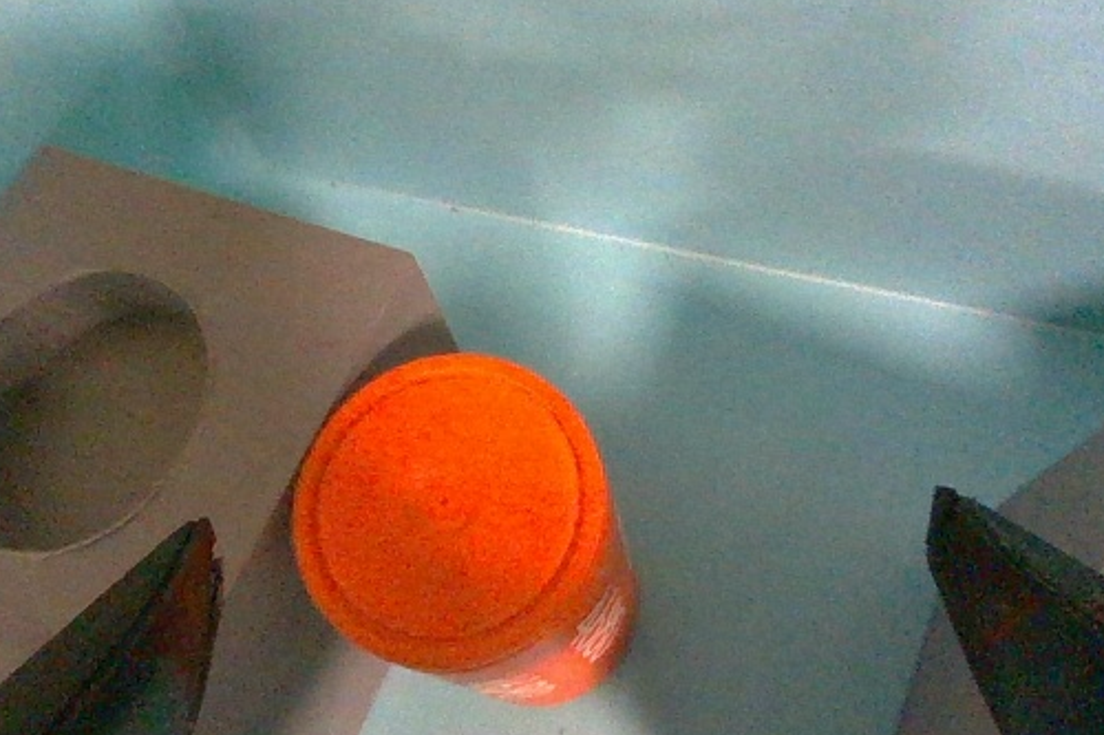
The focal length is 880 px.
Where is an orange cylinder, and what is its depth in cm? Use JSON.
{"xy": [460, 533], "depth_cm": 12.4}
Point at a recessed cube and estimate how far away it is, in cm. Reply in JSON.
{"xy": [67, 433], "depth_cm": 15.7}
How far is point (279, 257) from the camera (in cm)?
16.1
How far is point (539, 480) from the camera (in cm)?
12.6
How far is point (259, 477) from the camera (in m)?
0.140
